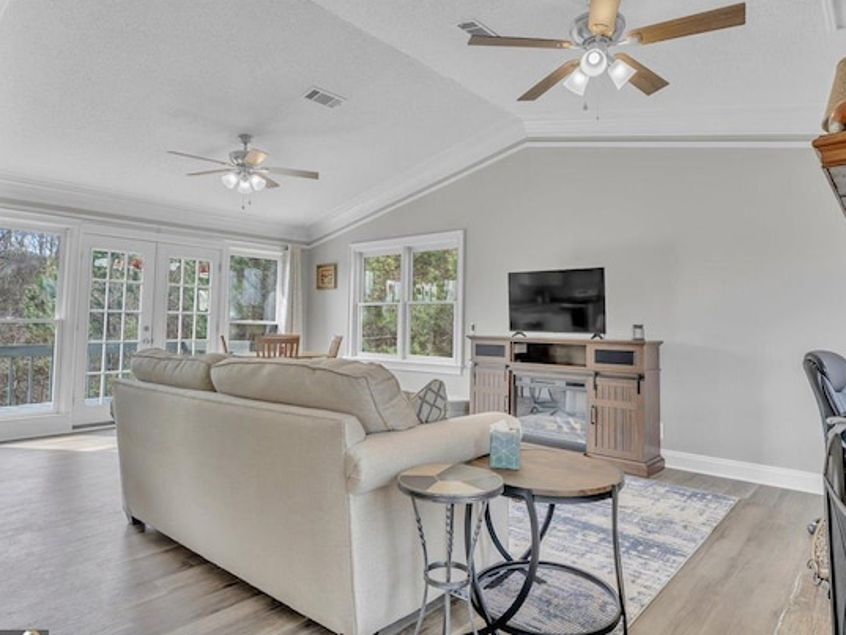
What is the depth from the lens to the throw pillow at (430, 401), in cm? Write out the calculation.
Edges: (426, 383), (442, 420)
Actual size parallel to the image plane ≈ 17.1 cm
Size in the image = √((442 - 426)² + (420 - 383)²) = 40 px
Focal length ≈ 510 px
Depth = focal length · actual size / size in the image = 510 · 17.1 / 40 = 218.0 cm
